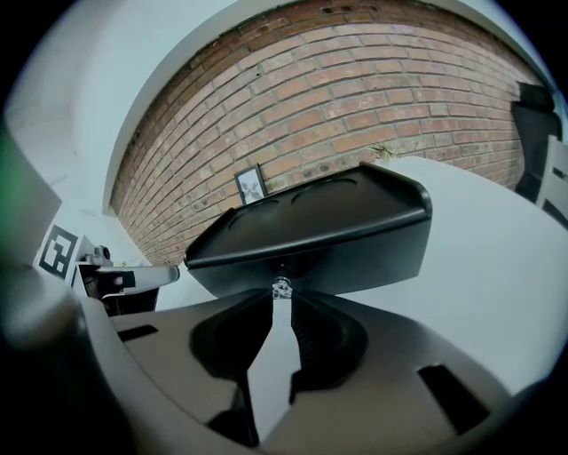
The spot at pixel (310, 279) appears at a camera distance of 12 centimeters.
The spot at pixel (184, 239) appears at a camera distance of 77 centimeters.
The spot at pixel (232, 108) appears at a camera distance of 37 centimeters.
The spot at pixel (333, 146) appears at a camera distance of 40 centimeters.
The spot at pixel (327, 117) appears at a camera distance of 35 centimeters.
